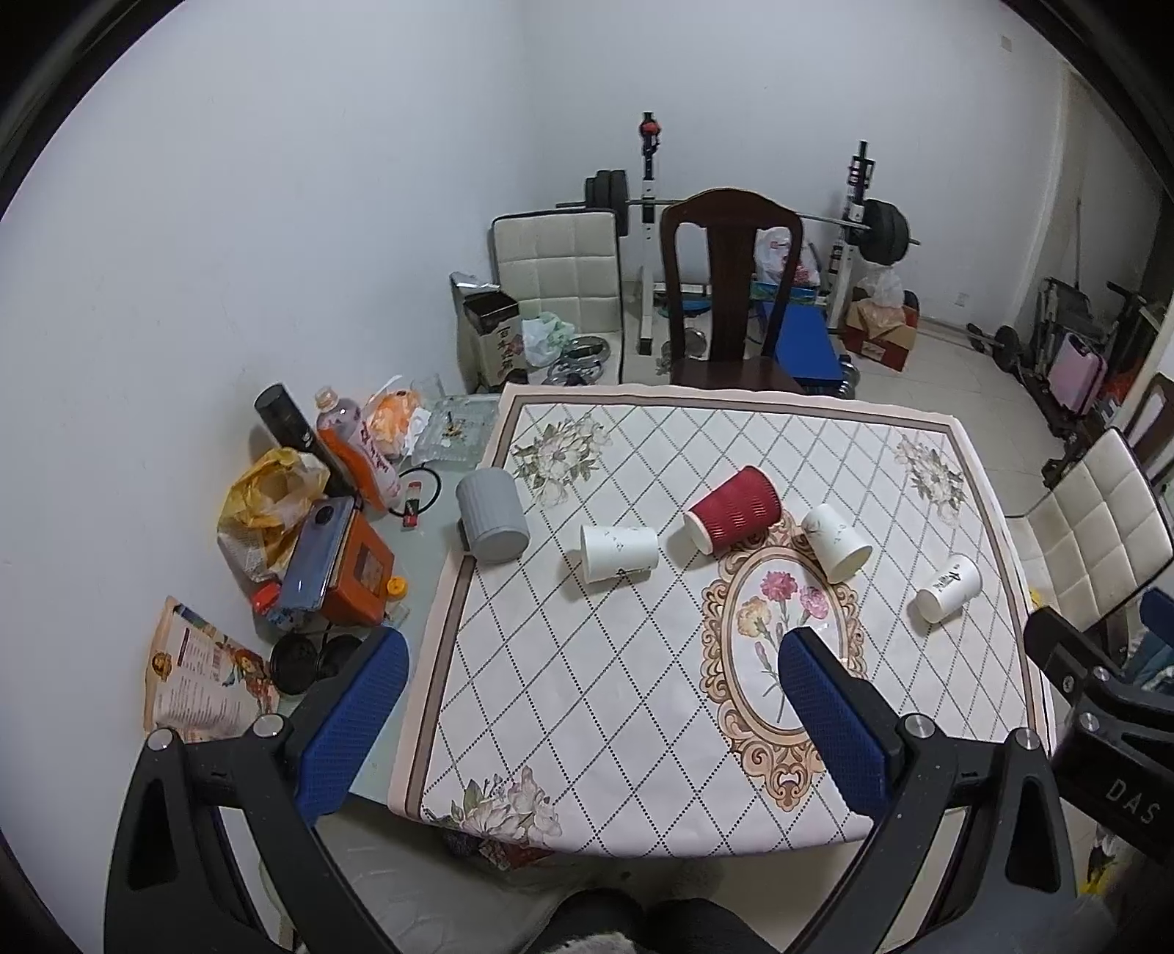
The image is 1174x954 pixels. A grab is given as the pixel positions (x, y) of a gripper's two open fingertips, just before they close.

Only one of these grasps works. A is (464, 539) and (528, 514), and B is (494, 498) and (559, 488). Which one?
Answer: A

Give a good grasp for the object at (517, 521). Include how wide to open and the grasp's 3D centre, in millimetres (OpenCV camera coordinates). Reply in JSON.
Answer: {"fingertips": [[460, 523], [524, 502]], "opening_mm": 90, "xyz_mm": [-129, 20, 583]}

